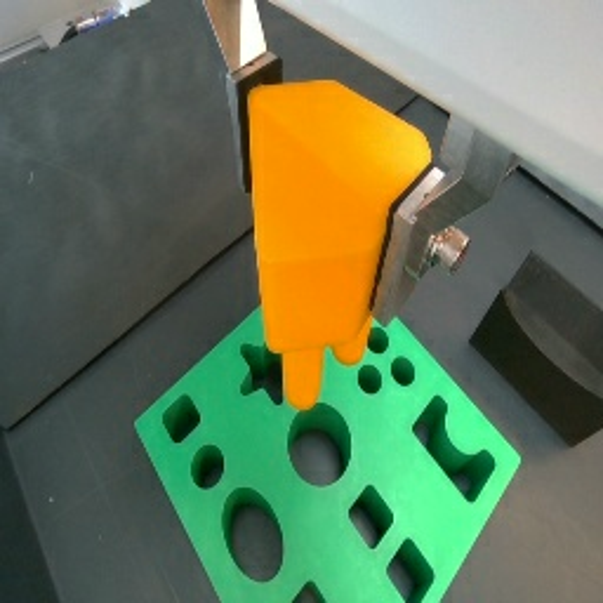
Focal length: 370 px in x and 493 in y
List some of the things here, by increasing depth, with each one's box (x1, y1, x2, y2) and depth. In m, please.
1. green shape sorter board: [137, 311, 521, 603]; 0.293 m
2. black curved block: [471, 254, 603, 445]; 0.399 m

